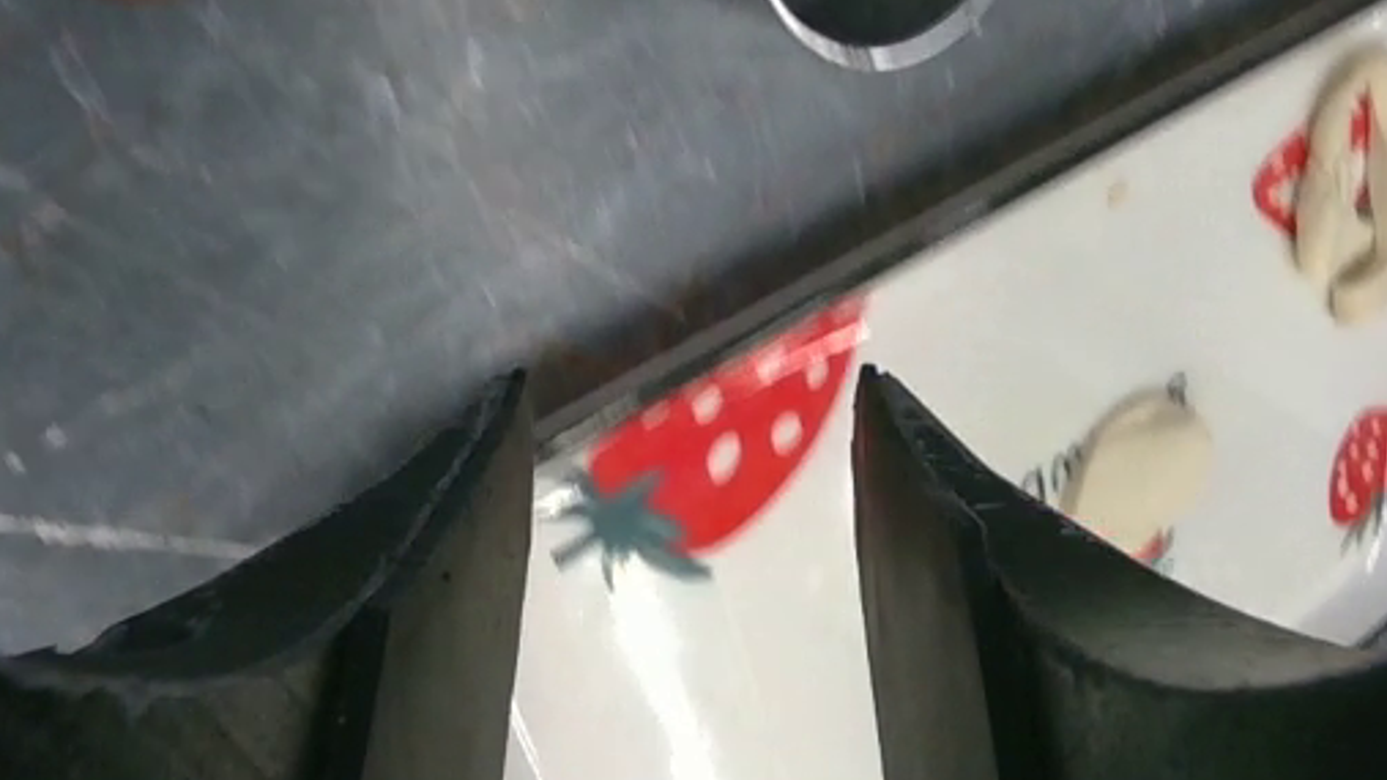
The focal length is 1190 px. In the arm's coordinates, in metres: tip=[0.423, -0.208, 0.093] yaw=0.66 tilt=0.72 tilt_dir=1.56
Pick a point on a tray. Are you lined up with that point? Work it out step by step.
Tray: pixel (1106, 280)
Where the gripper would land if lowered straight down: (485, 227)
Offset right in the image: about 0.166 m
Offset up in the image: about -0.042 m
Image right, in the arm's axes = (cos(yaw), sin(yaw)) = (cos(0.66), sin(0.66)) = (0.790, 0.613)
Image up, in the arm's axes = (-sin(yaw), cos(yaw)) = (-0.613, 0.790)
Move = offset right * image right + offset up * image up = 0.166 * (0.790, 0.613) + (-0.042) * (-0.613, 0.790) = (0.157, 0.069) m
New position = tip + move = (0.423, -0.208) + (0.157, 0.069) = (0.580, -0.139) m
Distance to move = sqrt(0.157^2 + 0.069^2) = 0.171 m
Lined up (within 0.02 m)? 0.171 >= 0.02, so no
